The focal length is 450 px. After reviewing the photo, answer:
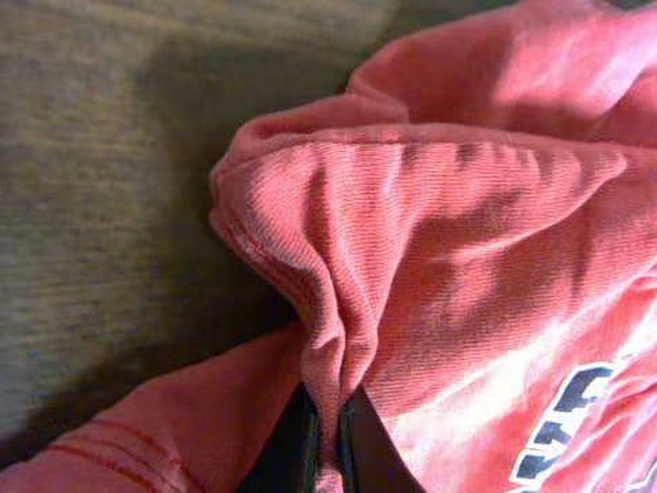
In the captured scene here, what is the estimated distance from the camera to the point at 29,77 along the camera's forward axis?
8.1 cm

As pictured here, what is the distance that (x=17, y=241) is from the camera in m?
0.084

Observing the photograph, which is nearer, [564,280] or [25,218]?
[25,218]

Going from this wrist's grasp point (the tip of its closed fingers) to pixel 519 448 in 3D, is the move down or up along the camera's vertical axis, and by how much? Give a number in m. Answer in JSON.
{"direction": "down", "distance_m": 0.029}

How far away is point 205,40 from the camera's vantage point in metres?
0.093

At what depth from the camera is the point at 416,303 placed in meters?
0.104

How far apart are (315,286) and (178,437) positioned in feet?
0.141

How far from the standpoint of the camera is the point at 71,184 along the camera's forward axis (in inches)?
3.40

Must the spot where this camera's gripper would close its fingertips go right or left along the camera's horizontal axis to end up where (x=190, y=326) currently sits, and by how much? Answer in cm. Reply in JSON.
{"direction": "left", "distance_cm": 3.1}

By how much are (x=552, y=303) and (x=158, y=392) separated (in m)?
0.096

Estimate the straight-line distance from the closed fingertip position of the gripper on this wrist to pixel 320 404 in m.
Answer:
0.011

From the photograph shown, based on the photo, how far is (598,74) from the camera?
11.8 cm

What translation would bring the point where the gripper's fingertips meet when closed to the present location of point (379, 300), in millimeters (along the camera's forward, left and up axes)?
(4, -11, 22)

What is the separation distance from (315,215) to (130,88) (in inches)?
1.75

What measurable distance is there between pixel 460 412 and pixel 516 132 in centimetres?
7.9

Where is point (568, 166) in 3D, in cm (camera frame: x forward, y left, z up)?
(11.0, -6.0, 2.0)

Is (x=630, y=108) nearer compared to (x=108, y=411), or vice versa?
(x=108, y=411)

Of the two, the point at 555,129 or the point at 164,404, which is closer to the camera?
the point at 164,404

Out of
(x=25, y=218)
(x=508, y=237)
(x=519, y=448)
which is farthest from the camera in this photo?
(x=519, y=448)

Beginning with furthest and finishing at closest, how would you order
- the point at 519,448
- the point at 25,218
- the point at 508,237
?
the point at 519,448
the point at 508,237
the point at 25,218

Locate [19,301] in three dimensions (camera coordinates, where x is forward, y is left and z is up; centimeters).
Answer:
(8.5, 5.9, -1.1)

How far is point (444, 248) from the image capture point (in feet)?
0.342

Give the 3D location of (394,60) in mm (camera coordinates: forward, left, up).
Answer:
(108, -16, 45)

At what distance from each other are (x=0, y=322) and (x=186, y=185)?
0.044 metres

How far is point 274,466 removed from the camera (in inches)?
2.41

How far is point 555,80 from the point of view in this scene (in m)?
0.115
